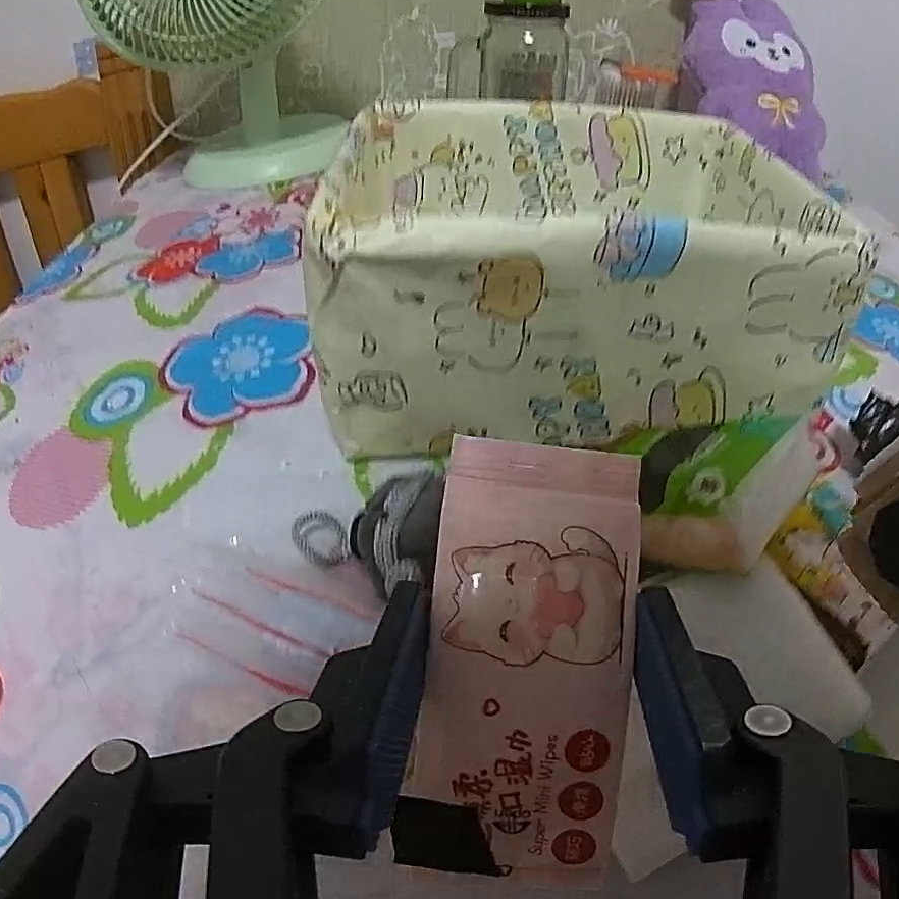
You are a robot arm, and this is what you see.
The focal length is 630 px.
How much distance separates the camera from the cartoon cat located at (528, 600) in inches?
Approximately 5 inches.
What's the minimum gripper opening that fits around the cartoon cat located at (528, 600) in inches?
Approximately 1 inch.
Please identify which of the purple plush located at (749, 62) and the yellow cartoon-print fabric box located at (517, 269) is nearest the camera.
The yellow cartoon-print fabric box.
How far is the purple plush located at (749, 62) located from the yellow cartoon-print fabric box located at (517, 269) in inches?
Approximately 19 inches.
